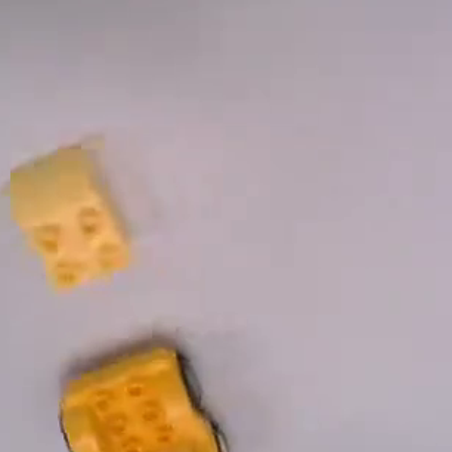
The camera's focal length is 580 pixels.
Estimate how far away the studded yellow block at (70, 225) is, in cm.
22.1
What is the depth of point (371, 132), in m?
0.24
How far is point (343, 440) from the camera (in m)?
0.31
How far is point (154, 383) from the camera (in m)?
0.25
